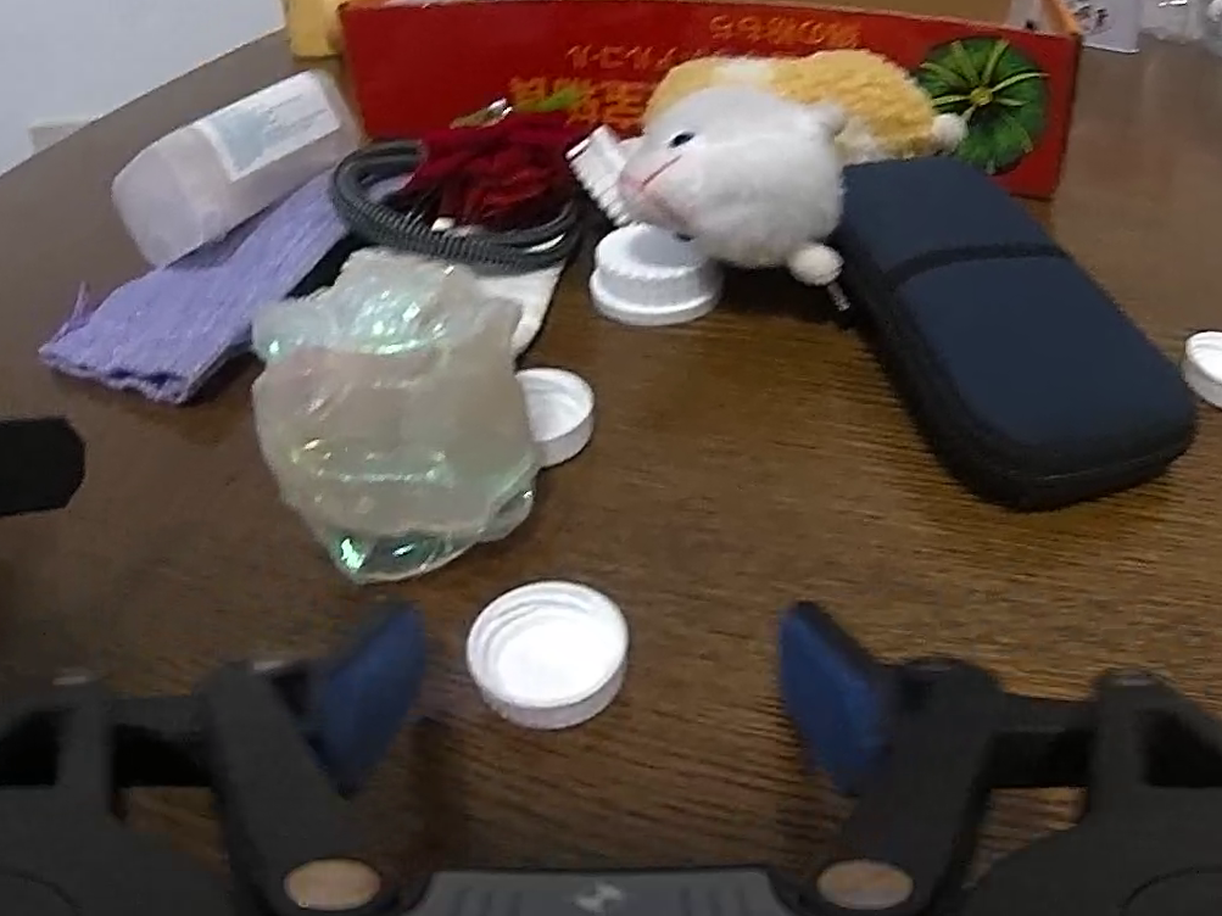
The crumpled iridescent wrap near (395, 429) vs the white cap near (550, 669): smaller in real life is the white cap.
For the dark zip case near (1004, 331) to get to the crumpled iridescent wrap near (395, 429), it must be dragged across the image to the left.
Camera depth of the dark zip case near (1004, 331) relative to the red cardboard box near (601, 34): closer.
In this shot, the vertical image direction of the plush sheep with respect to the white cap near (550, 669) is up.
